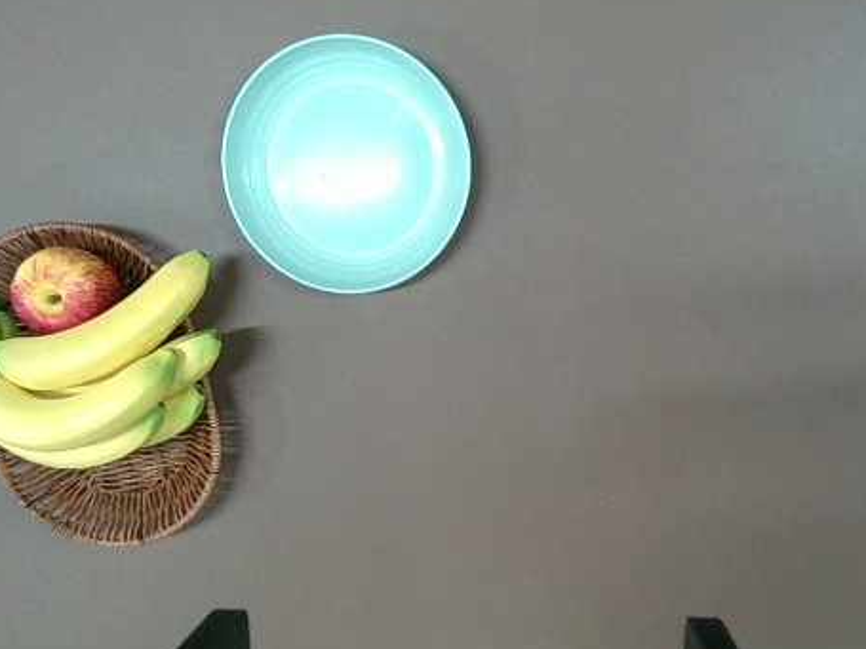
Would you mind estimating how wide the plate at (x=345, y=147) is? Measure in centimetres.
19.7 centimetres
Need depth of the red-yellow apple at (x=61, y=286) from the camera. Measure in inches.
22.1 inches
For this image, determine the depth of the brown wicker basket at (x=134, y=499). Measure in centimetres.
65.9 centimetres
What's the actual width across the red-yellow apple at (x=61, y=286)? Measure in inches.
3.0 inches
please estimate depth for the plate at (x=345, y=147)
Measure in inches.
23.5 inches
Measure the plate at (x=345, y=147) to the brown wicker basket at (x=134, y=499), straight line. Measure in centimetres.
36.5 centimetres
